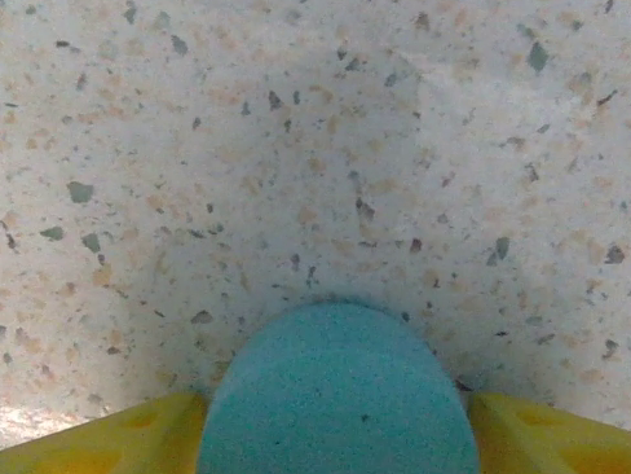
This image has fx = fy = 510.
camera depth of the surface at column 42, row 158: 3.3 in
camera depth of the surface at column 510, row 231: 3.4 in
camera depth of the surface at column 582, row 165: 3.3 in
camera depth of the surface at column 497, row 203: 3.3 in
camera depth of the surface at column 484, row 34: 3.1 in
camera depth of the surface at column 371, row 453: 2.9 in
